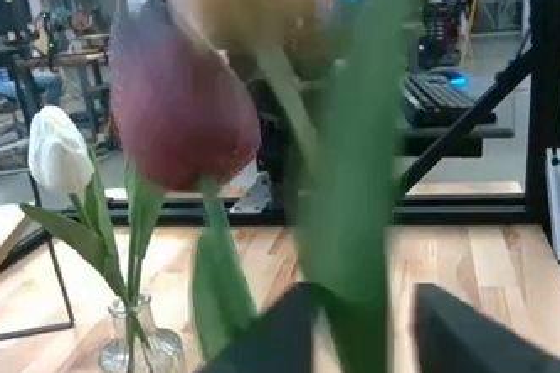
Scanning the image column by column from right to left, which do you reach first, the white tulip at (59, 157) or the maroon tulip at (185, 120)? The maroon tulip
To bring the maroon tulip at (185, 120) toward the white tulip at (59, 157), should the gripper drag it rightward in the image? No
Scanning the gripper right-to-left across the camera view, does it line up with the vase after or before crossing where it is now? After
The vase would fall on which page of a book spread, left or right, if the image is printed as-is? Left
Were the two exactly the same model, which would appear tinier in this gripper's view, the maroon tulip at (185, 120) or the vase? The vase
